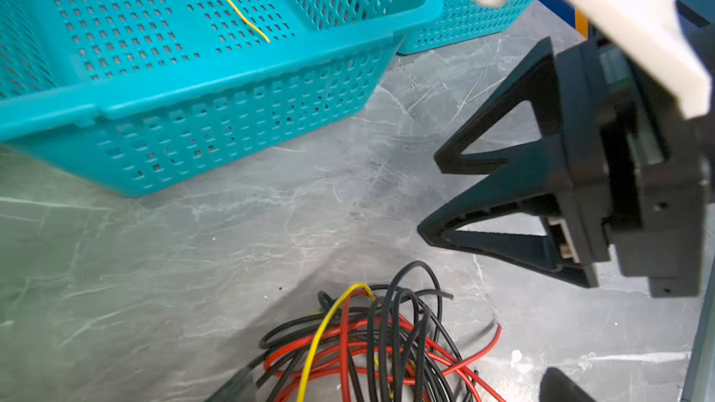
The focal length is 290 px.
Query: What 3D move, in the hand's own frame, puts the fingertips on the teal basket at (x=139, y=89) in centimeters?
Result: It's 9.9 centimetres left, 7.9 centimetres up and 5.8 centimetres forward.
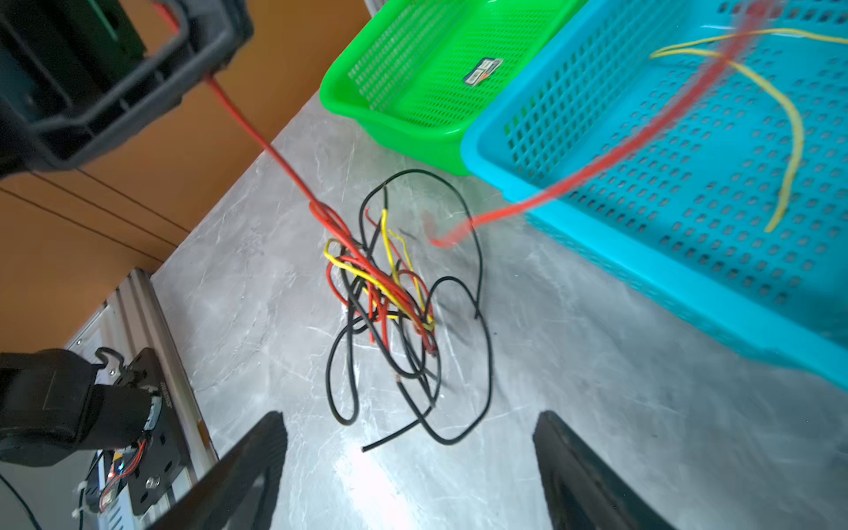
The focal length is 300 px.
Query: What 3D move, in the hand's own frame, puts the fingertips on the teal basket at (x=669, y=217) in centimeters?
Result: It's 21.3 centimetres right, 0.5 centimetres up and 17.8 centimetres forward.
